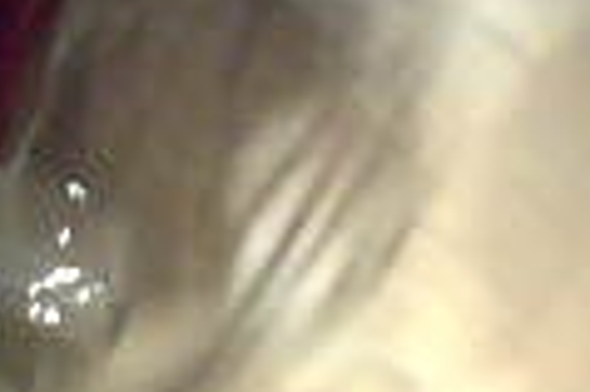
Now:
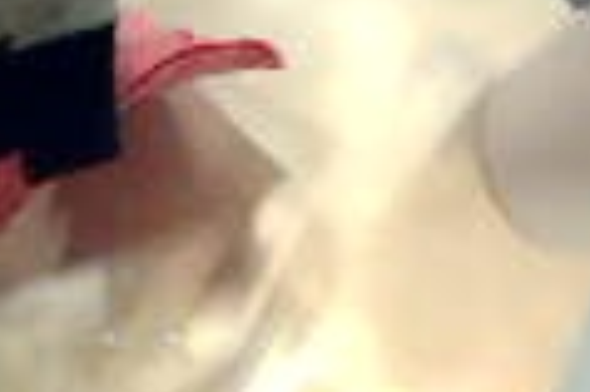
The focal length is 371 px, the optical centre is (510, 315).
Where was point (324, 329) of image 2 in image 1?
[408, 276]
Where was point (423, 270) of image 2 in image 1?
out of view
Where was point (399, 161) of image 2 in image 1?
out of view
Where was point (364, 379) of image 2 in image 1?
[467, 370]
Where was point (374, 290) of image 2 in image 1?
[512, 208]
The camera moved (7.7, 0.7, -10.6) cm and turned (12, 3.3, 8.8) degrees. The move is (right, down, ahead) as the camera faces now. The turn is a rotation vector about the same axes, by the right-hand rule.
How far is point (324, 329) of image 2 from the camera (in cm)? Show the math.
In image 1: (408, 276)
Lens distortion: too large to triangulate
Estimated depth ≈ 21.2 cm
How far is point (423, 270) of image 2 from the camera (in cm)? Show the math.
In image 1: out of view, so can't triangulate
Estimated depth ≈ 24.5 cm
